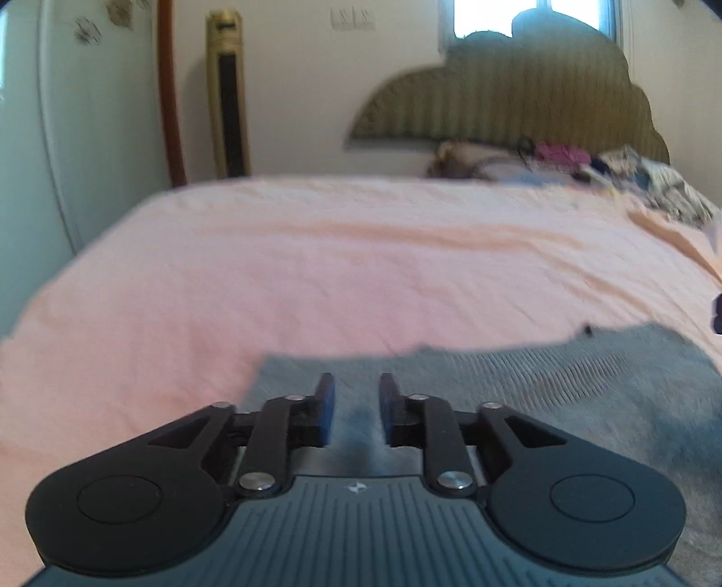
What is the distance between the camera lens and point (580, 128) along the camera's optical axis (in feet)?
4.092

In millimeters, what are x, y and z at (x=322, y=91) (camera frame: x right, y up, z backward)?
(-127, 853, -1180)

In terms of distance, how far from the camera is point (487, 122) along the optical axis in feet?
4.070

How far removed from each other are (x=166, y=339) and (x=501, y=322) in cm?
28.6

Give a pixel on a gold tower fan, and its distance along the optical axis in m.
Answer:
(228, 100), 0.987 m

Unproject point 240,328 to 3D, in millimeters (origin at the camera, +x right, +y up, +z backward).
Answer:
(-93, -20, -269)

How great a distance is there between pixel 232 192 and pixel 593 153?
5.714 feet

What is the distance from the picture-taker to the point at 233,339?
0.846 ft

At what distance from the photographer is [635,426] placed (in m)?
0.162

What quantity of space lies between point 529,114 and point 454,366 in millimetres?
1516

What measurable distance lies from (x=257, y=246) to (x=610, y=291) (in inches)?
16.63

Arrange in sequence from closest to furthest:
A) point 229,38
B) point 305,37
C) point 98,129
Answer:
point 98,129
point 229,38
point 305,37

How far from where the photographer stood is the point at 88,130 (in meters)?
0.658

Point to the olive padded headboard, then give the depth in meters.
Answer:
(519, 100), 1.178 meters

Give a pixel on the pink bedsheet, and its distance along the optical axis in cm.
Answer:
(316,271), 34.3 cm

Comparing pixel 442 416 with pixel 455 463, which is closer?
pixel 455 463

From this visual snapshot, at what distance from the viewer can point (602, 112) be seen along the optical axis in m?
1.192

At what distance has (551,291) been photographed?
315mm

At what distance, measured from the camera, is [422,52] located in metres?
1.108

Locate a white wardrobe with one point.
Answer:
(68, 136)

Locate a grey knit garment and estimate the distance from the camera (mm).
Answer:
[519, 389], 203 mm

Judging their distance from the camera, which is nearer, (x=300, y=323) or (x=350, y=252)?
(x=300, y=323)
